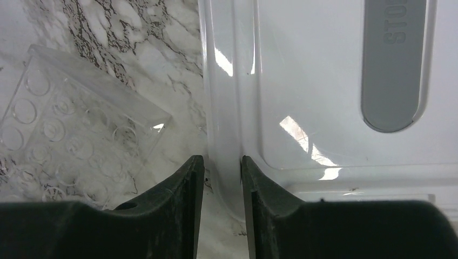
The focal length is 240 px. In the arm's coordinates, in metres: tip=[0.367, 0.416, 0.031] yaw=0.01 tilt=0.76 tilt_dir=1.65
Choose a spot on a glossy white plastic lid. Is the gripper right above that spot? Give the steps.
Glossy white plastic lid: at (312, 70)
Where the gripper would land: (223, 156)
Error right in the picture ≈ 0.058 m
Error up in the picture ≈ 0.056 m
Picture right, in the arm's axes = (cos(yaw), sin(yaw)) = (cos(0.01), sin(0.01)) = (1.000, 0.010)
Picture up, in the arm's axes = (-sin(yaw), cos(yaw)) = (-0.010, 1.000)
Move = error right * picture right + error up * picture up = 0.058 * (1.000, 0.010) + 0.056 * (-0.010, 1.000) = (0.057, 0.057) m
Target = tip + move = (0.367, 0.416) + (0.057, 0.057) = (0.424, 0.473) m
Length of the move = sqrt(0.057^2 + 0.057^2) = 0.081 m
Lined up (within 0.02 m)? 0.081 >= 0.02, so no
